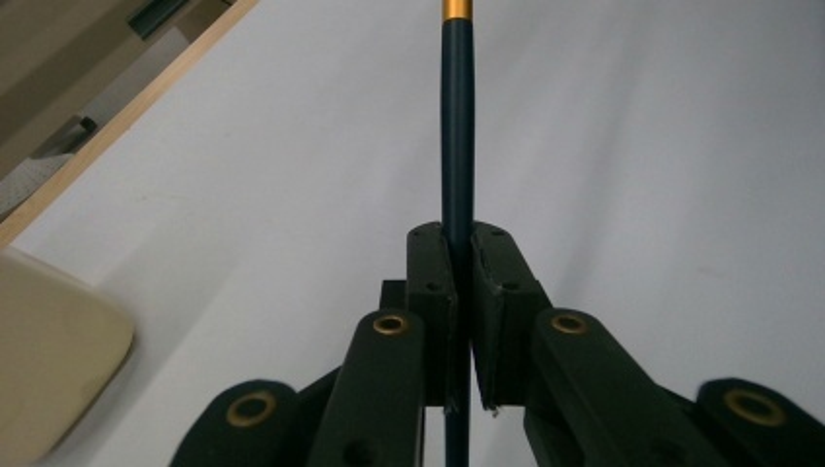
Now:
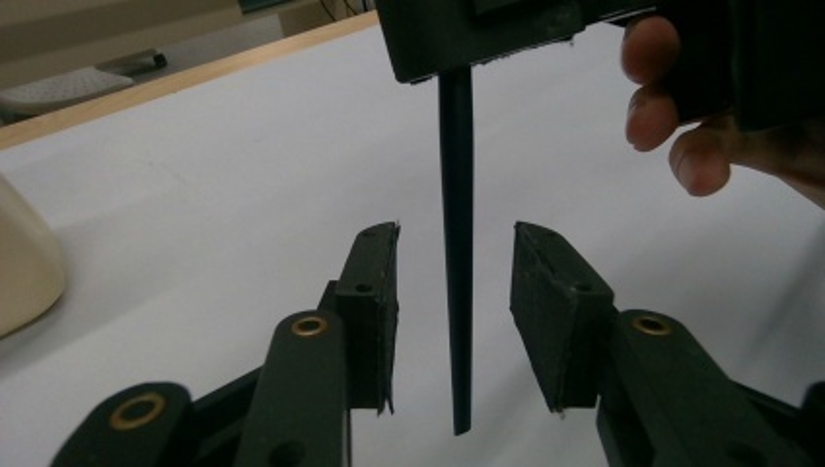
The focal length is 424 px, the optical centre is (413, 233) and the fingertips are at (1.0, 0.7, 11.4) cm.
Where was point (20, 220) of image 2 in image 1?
[71, 279]
